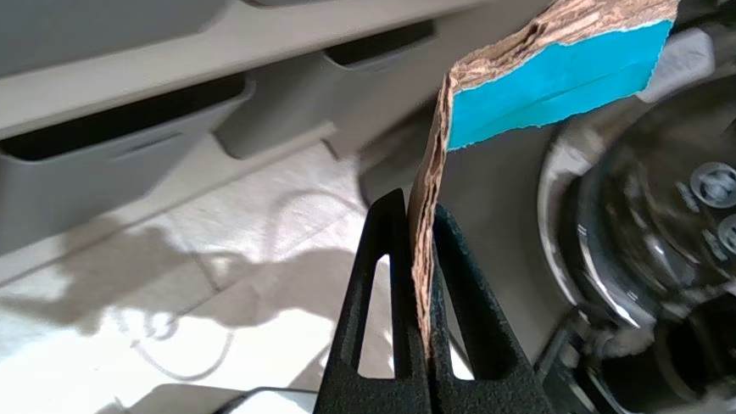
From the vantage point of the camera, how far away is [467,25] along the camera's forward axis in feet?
2.72

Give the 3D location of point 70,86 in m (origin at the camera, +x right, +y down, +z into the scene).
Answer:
(-0.201, -0.081, 0.371)

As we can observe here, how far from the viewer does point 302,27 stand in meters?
0.54

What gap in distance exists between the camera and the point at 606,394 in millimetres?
534

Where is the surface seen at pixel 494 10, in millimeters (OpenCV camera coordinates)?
(178, -278, 799)

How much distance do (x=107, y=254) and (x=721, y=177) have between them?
32.60 inches

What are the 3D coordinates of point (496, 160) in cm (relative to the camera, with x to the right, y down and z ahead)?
(19.8, -7.1, 86.7)

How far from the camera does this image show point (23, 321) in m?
0.69

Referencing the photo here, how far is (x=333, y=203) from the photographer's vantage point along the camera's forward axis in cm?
108.4

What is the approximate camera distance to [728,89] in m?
0.65

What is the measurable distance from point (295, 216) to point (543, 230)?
432 mm

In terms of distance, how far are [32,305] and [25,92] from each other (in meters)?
0.46

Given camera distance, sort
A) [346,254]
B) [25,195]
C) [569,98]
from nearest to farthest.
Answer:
[569,98]
[25,195]
[346,254]

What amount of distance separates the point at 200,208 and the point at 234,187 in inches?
3.07

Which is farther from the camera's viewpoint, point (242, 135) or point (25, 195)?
point (242, 135)

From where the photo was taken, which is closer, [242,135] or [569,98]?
[569,98]

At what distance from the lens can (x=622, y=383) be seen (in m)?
0.52

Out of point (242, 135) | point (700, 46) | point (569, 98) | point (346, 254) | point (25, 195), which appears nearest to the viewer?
point (569, 98)

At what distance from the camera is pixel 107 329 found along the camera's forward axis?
74.2cm

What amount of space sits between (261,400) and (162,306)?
12.20 inches

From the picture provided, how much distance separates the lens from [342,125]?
104.1cm

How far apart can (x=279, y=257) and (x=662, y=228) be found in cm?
59.8
